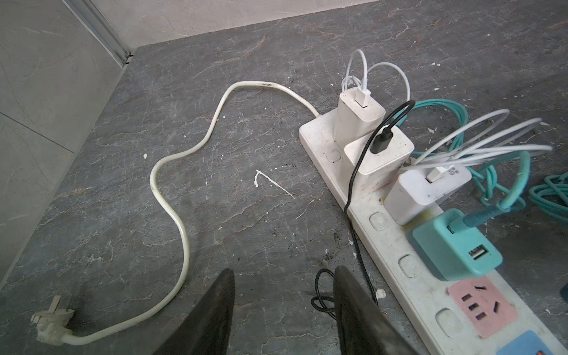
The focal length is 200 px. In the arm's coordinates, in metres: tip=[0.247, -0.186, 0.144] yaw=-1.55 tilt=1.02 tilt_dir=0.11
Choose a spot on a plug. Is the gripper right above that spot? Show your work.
Plug: at (460, 255)
Where the gripper would land: (300, 291)
Gap right in the image ~ 0.115 m
Gap up in the image ~ 0.017 m
Image right, in the arm's axes = (cos(yaw), sin(yaw)) = (cos(-1.55), sin(-1.55)) = (0.021, -1.000)
Image up, in the arm's axes = (-sin(yaw), cos(yaw)) = (1.000, 0.021)
Move = gap right * image right + gap up * image up = 0.115 * (0.021, -1.000) + 0.017 * (1.000, 0.021) = (0.019, -0.115) m
Goal = tip + move = (0.247, -0.186) + (0.019, -0.115) = (0.266, -0.301) m
Length of the move = sqrt(0.019**2 + (-0.115)**2) = 0.117 m
Lined up (within 0.02 m)? 0.117 >= 0.02, so no
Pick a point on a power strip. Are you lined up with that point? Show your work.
Power strip: at (446, 330)
Where the gripper would land: (300, 291)
Gap right in the image ~ 0.113 m
Gap up in the image ~ -0.026 m
Image right, in the arm's axes = (cos(yaw), sin(yaw)) = (cos(-1.55), sin(-1.55)) = (0.021, -1.000)
Image up, in the arm's axes = (-sin(yaw), cos(yaw)) = (1.000, 0.021)
Move = gap right * image right + gap up * image up = 0.113 * (0.021, -1.000) + (-0.026) * (1.000, 0.021) = (-0.024, -0.114) m
Goal = tip + move = (0.247, -0.186) + (-0.024, -0.114) = (0.223, -0.300) m
Length of the move = sqrt((-0.024)**2 + (-0.114)**2) = 0.116 m
Lined up (within 0.02 m)? 0.116 >= 0.02, so no
